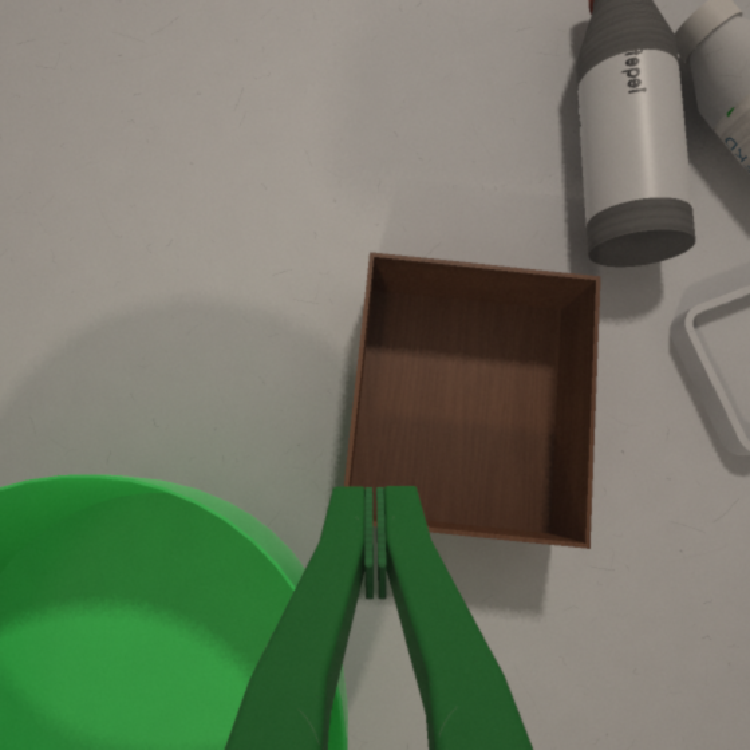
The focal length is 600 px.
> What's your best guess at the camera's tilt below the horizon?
Approximately 80°
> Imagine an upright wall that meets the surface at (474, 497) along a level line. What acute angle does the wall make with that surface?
Approximately 90°
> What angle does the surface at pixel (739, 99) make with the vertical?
Approximately 27°
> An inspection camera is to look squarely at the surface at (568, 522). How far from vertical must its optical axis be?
Approximately 90°
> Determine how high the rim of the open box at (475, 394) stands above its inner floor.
Approximately 1.8 inches
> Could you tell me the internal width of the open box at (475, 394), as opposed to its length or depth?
Approximately 3.7 inches
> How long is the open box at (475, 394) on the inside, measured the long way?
Approximately 4.3 inches
